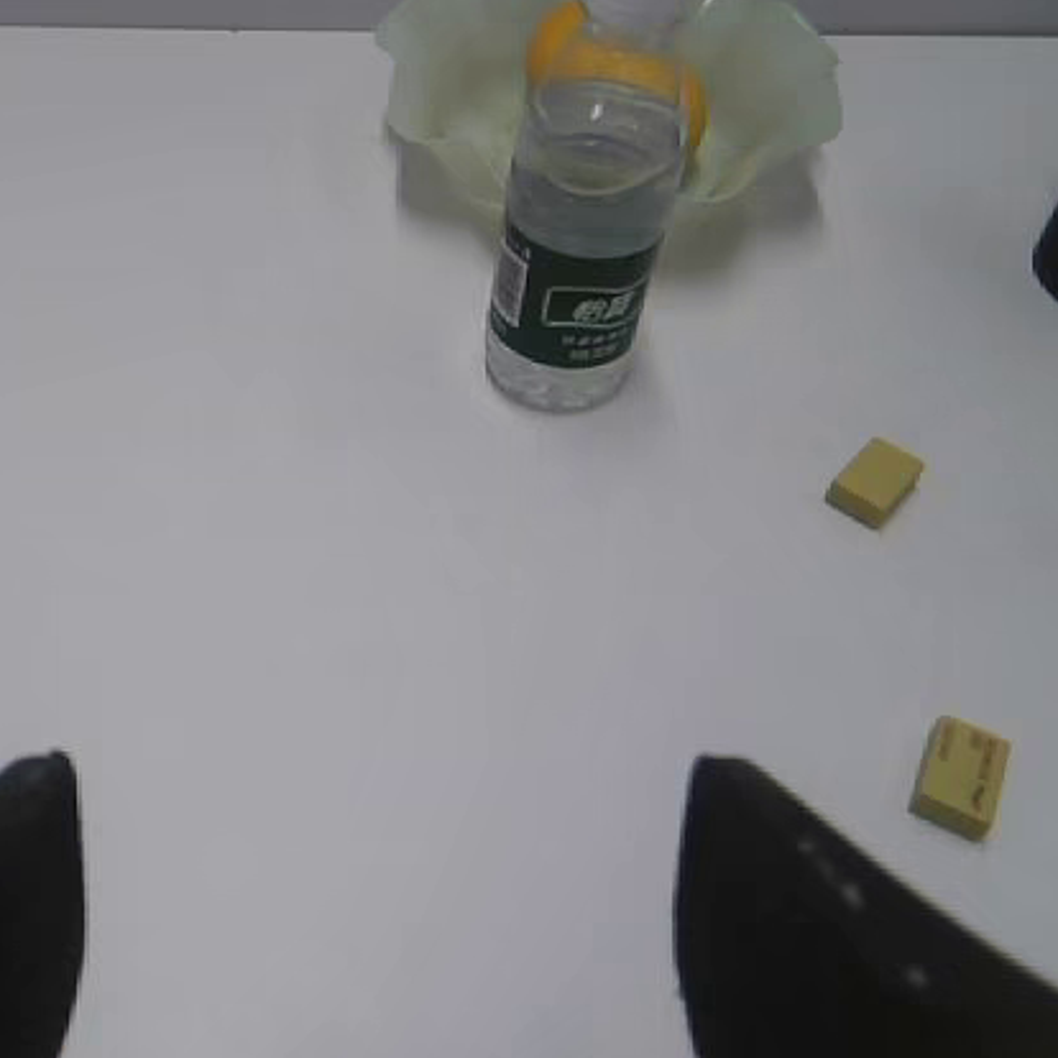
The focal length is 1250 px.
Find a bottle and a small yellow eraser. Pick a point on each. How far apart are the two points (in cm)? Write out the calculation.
Bottle: pixel (599, 152), depth ≈ 42.0 cm
Small yellow eraser: pixel (964, 765), depth ≈ 38.6 cm
Gap across the image ≈ 22.3 cm
Depth gap = 42.0 − 38.6 = 3.4 cm
Total distance = √(gap across the image² + depth gap²) = √(22.3² + 3.4²) = 22.6 cm
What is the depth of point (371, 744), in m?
0.399
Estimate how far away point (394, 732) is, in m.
0.401
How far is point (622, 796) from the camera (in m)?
0.388
